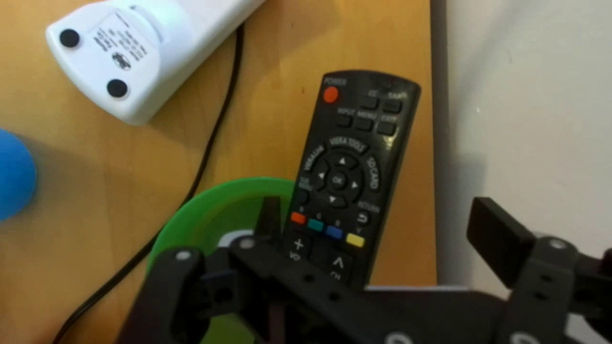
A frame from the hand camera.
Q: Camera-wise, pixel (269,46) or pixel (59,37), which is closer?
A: Pixel (59,37) sits closer.
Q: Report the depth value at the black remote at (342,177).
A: I'd say 165 millimeters.
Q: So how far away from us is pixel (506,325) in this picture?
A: Somewhere near 73 millimeters.
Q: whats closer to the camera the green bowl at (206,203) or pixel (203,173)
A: the green bowl at (206,203)
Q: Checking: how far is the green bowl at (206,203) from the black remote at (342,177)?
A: Just about 77 millimeters.
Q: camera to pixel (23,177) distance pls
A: Around 195 millimeters.
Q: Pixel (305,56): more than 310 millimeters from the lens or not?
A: No
